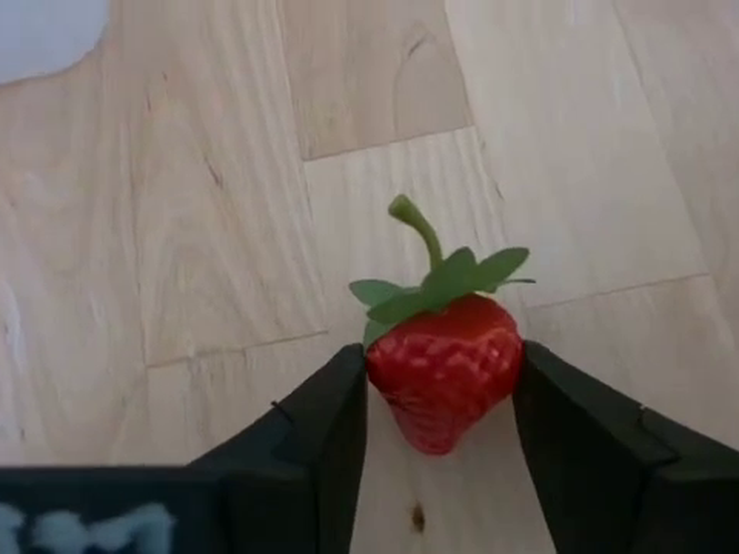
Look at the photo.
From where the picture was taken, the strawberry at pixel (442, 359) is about 90 mm away.
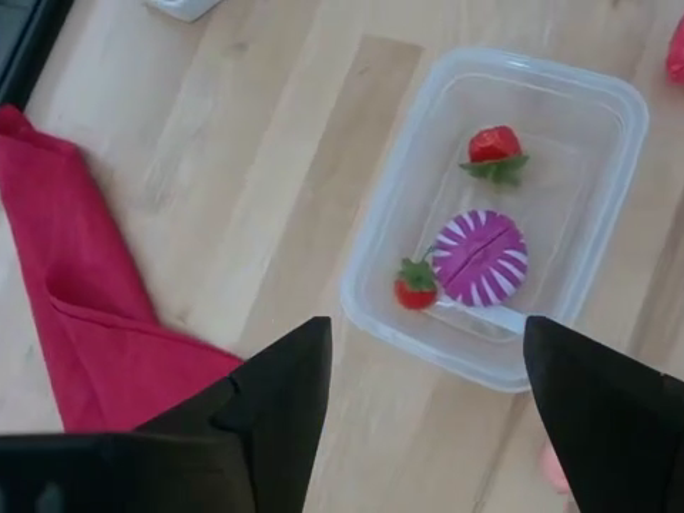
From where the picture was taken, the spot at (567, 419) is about 82 mm away.
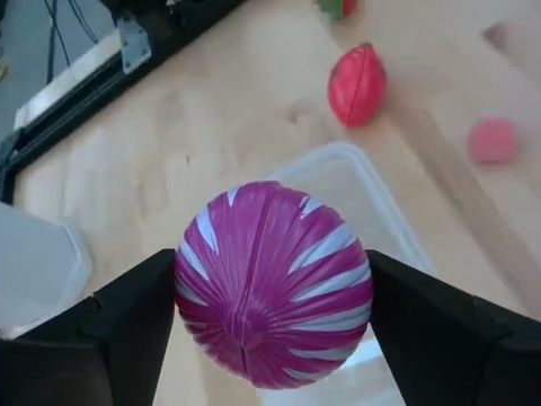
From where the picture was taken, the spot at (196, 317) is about 88 mm away.
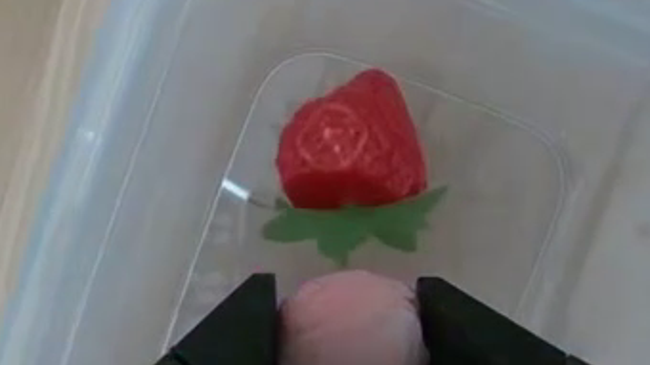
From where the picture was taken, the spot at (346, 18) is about 148 mm away.
